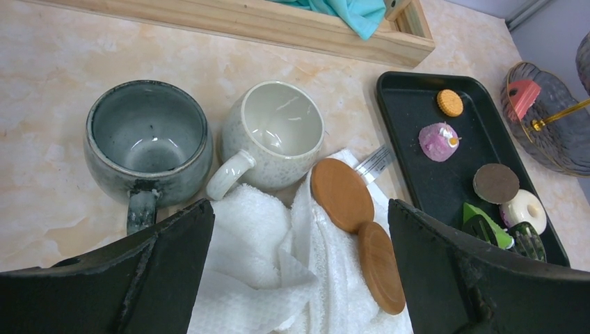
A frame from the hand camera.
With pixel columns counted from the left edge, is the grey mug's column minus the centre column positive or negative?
Negative
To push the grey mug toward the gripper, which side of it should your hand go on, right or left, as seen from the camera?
Left
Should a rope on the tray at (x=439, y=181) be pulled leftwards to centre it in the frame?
Yes
